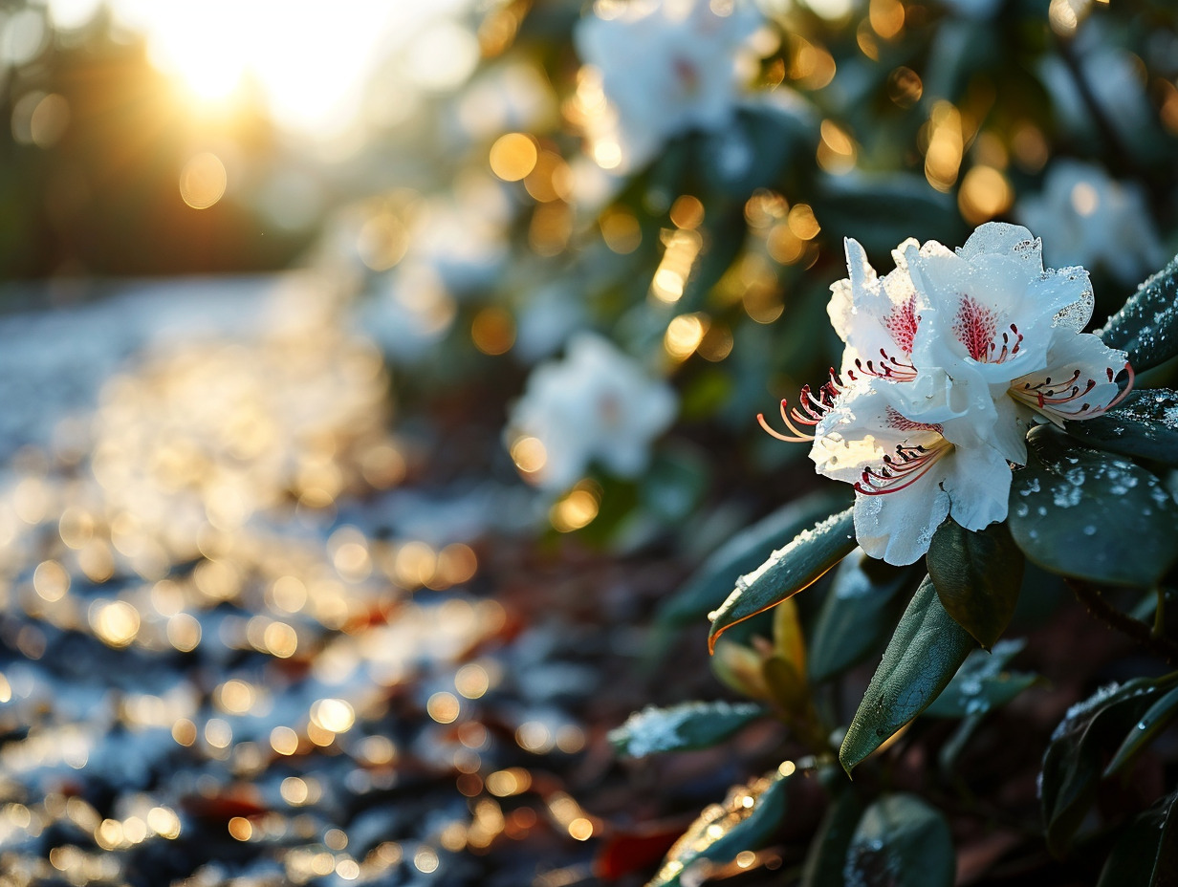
Q: camera to the flower stamen near (x=902, y=467) distance pls
(in inches) Round it.
A: I'd estimate 19 inches.
Q: Let me know the depth of the green leaf near (x=907, y=674). (in inches) Round it.
A: Its depth is about 19 inches.
Q: Between the pink stamen filament near (x=1071, y=394) and the red fallen leaf near (x=636, y=847), which is further from where the shot was taken?
A: The red fallen leaf sits farther back.
